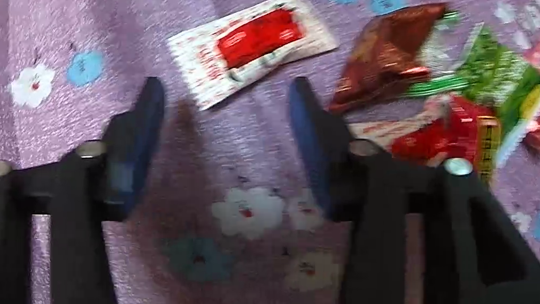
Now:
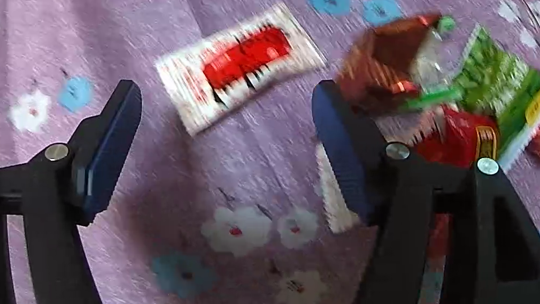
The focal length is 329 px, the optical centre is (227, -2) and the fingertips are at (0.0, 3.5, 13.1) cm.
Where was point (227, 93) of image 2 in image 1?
[241, 71]
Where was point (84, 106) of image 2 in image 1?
[93, 81]
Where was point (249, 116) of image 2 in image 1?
[262, 94]
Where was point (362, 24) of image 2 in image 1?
[370, 13]
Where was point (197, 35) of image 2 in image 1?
[211, 14]
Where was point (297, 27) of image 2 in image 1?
[310, 11]
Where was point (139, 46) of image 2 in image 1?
[151, 23]
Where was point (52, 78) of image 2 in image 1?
[57, 52]
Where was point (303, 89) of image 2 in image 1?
[315, 70]
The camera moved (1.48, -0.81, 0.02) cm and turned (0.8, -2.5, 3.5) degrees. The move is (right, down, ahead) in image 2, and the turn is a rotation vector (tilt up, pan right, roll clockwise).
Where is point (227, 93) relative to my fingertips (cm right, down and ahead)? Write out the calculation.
Same point in image 1: (241, 71)
Lens distortion: small
With the camera's turn undone = (241, 71) rotated by (-0.8, 2.5, -3.5) degrees = (260, 75)
Shift in x = 260 - 227 = 33 px
Pixels from centre = 260 - 227 = 33 px
Depth = (focal length * move right - pixels from centre * move ahead) / shift = (329 * 1.48 - 33 * 0.02) / 33 = (486.92 - 0.66) / 33 = 486.26 / 33 = 14.7 cm
Right of the camera ≈ 0.0 cm
Down from the camera ≈ 4.4 cm
Offset = (right, down, depth) - fingertips = (0.0, 4.4, 14.7) - (0.0, 3.5, 13.1) = (0.0, 0.9, 1.6) cm
Between the fingers? maybe
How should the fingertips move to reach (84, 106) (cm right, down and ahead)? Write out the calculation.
Same point in image 1: (93, 81)
Lens distortion: too large to triangulate
Estimated depth ≈ 14.1 cm
Right of the camera ≈ -6.8 cm
Down from the camera ≈ 5.2 cm
Offset = (right, down, depth) - fingertips = (-6.8, 5.2, 14.1) - (0.0, 3.5, 13.1) = (-6.8, 1.7, 1.0) cm
Between the fingers? no
